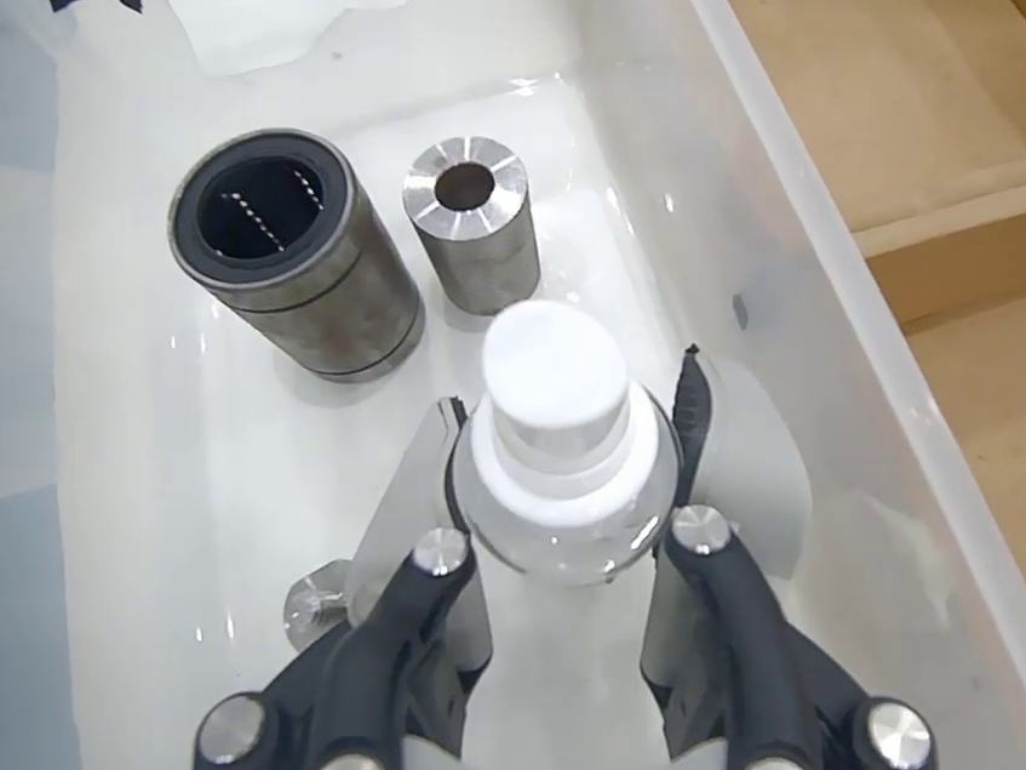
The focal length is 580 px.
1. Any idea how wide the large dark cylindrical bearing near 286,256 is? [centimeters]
5.0 cm
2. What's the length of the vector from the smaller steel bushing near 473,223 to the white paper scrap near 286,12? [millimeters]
113 mm
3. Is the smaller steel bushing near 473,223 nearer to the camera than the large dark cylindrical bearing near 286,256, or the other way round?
the large dark cylindrical bearing
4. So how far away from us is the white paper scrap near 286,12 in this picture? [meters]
0.197 m
